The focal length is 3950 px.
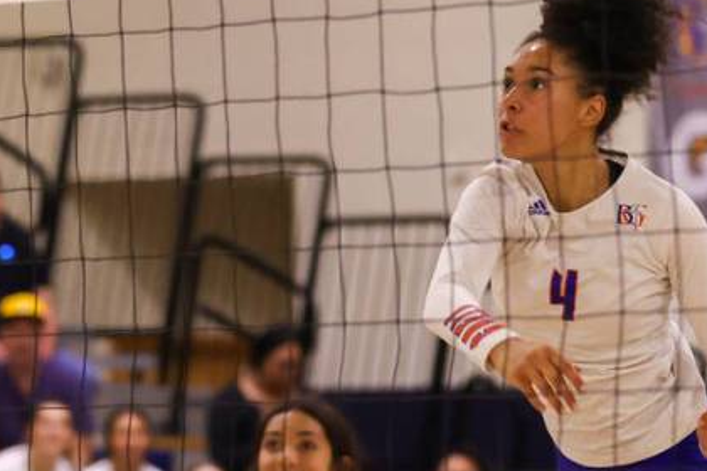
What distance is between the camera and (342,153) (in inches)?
799

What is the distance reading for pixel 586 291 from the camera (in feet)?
26.4

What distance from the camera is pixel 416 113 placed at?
1987cm

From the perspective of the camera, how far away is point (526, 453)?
58.3 feet

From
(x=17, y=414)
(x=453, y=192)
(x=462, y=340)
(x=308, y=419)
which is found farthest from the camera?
(x=453, y=192)

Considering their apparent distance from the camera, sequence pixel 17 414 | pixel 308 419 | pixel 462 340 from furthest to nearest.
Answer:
pixel 17 414 → pixel 308 419 → pixel 462 340

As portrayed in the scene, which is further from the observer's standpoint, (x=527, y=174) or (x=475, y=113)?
(x=475, y=113)

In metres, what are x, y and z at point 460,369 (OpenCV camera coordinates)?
(0.53, 0.66, 19.58)

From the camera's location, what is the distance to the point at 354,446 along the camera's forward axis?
31.1 feet

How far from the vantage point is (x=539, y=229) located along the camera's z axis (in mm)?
8021

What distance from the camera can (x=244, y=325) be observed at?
64.4ft

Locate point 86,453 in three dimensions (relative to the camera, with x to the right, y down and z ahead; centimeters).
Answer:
(-107, 88, 1586)

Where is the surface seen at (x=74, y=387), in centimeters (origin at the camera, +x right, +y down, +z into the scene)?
(-116, 63, 1644)

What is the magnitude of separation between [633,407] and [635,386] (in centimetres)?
7

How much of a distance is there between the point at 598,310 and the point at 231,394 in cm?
916

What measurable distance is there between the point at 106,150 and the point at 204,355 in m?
1.47

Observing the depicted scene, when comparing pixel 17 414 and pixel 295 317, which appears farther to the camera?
pixel 295 317

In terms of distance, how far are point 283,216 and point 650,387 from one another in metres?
12.4

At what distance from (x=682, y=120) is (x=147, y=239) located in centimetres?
339

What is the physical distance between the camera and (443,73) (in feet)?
66.2

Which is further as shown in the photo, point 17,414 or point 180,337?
point 180,337

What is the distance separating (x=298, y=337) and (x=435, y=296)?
1035 cm

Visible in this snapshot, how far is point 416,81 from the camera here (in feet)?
66.6
